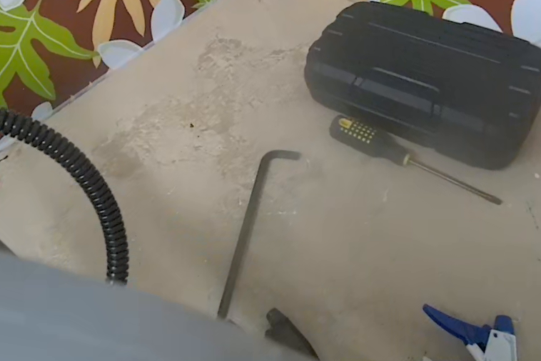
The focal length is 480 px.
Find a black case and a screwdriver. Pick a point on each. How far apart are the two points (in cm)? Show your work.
Black case: at (445, 83), depth ≈ 50.5 cm
Screwdriver: at (350, 131), depth ≈ 54.7 cm
Gap across the image ≈ 10.2 cm
Depth gap = 54.7 − 50.5 = 4.2 cm
Total distance = √(gap across the image² + depth gap²) = √(10.2² + 4.2²) = 11.0 cm
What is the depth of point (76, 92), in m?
0.78
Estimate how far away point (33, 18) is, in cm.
67.3
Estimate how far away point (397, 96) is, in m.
0.51
